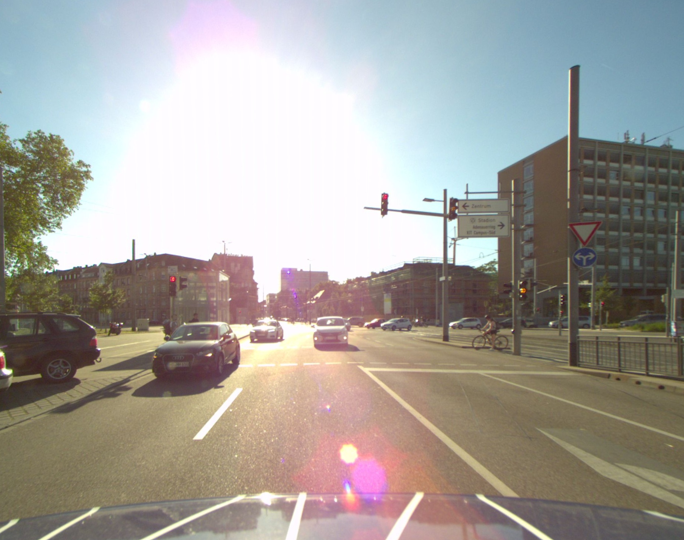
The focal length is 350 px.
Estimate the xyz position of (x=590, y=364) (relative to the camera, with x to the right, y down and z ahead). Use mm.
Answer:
(8428, 3346, 12557)

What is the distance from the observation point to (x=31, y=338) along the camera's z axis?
23.3 feet

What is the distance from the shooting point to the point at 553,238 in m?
80.5

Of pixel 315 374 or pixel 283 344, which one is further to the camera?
pixel 283 344

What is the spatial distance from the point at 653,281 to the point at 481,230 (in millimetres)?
93970

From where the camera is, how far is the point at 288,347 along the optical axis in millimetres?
17178

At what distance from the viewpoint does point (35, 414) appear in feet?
17.2

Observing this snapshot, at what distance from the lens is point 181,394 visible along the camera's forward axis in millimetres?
6877

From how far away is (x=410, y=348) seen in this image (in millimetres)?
16466

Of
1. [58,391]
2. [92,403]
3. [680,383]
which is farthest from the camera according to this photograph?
[680,383]

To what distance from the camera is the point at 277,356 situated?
1358 cm

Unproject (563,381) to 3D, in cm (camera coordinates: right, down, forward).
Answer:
(556, 288, 914)

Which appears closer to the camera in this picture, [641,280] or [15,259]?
[15,259]

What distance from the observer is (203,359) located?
7.96 metres

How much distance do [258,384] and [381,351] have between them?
834 centimetres

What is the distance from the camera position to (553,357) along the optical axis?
14549 mm

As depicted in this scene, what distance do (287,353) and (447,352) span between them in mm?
6910

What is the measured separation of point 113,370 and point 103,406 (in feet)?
16.7

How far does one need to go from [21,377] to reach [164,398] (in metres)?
3.61

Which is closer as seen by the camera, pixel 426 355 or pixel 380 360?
pixel 380 360

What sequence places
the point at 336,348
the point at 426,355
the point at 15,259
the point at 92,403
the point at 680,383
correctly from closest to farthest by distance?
the point at 92,403
the point at 680,383
the point at 426,355
the point at 336,348
the point at 15,259

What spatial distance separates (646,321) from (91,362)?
5466 cm

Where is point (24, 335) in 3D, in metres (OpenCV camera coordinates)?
(-7.32, 1.46, 7.03)
